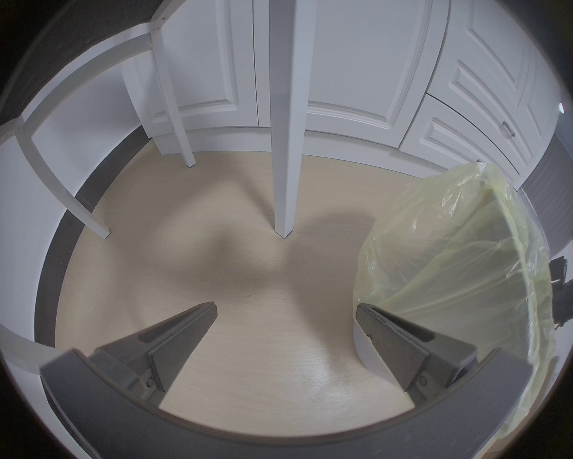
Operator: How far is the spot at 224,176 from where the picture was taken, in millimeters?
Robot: Approximately 385 millimeters.
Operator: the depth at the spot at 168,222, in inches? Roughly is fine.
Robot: Somewhere near 12 inches.
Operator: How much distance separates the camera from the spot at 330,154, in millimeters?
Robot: It's about 430 millimeters away.
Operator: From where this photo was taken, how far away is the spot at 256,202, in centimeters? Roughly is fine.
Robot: The spot at 256,202 sits about 34 centimeters away.
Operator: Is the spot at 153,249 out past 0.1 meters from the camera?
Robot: Yes.
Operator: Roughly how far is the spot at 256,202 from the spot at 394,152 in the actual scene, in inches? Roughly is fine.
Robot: Estimated: 17 inches.
